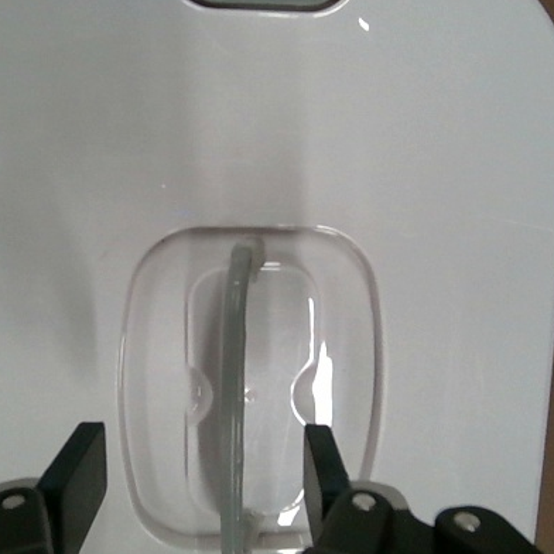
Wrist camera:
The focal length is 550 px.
the handle left/right from fingers: 0.5 inches right
Image vertical correction to aim the gripper at the handle: Up
the handle distance from viewpoint: 7.6 inches
